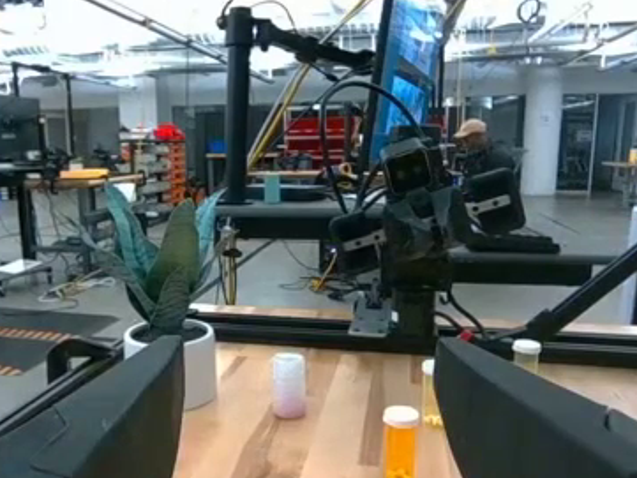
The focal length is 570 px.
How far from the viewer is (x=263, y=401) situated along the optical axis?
19.02 inches

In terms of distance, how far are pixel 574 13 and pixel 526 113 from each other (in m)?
0.717

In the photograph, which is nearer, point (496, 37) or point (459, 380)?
point (459, 380)

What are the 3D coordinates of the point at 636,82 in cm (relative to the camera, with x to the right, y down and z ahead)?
(213.1, -105.7, 411.7)

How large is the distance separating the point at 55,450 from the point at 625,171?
4542 mm

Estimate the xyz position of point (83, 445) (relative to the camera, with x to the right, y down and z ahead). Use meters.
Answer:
(-0.027, 0.024, 0.062)

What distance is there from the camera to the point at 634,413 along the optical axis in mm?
458

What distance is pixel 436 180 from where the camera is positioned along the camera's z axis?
21.73 inches

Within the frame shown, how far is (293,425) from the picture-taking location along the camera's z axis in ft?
1.465

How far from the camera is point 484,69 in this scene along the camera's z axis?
13.533 ft

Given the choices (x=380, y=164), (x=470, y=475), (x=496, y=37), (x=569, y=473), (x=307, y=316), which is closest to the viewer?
(x=569, y=473)

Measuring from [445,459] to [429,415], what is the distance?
57 mm

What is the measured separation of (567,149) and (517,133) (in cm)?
35.4

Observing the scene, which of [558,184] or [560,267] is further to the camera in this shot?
[558,184]

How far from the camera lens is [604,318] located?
116.8cm

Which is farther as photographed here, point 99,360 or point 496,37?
point 496,37

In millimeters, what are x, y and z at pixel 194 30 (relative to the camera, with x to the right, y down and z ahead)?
(-931, -1553, 4249)

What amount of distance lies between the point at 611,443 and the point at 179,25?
4585 mm

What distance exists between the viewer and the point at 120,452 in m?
0.068

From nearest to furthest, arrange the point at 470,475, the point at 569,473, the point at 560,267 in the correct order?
the point at 569,473, the point at 470,475, the point at 560,267

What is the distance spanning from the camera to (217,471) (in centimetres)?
39.0

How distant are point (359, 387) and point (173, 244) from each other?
0.230 meters

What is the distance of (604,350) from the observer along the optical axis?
561mm
